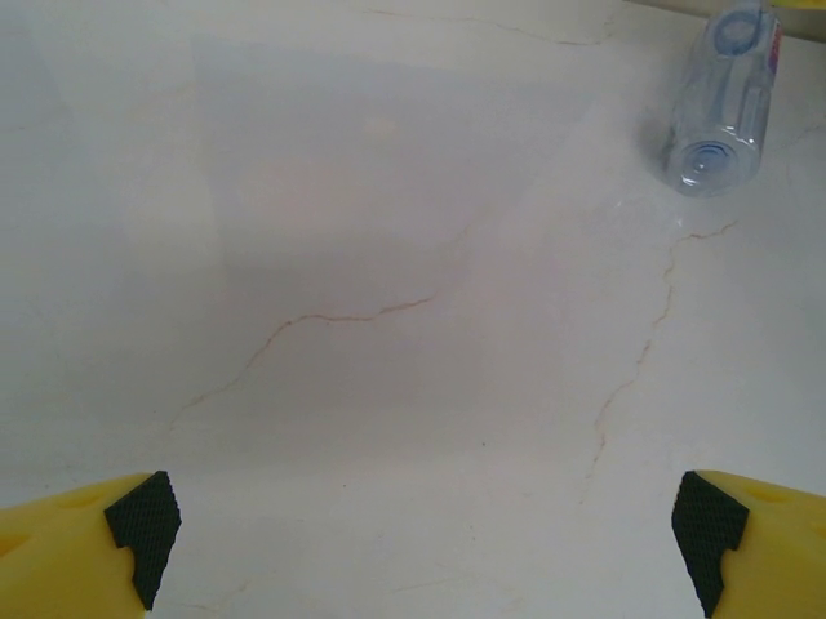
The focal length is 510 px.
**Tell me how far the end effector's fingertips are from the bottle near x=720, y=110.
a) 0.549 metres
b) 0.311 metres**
b) 0.311 metres

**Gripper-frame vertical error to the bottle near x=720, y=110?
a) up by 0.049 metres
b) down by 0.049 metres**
a) up by 0.049 metres

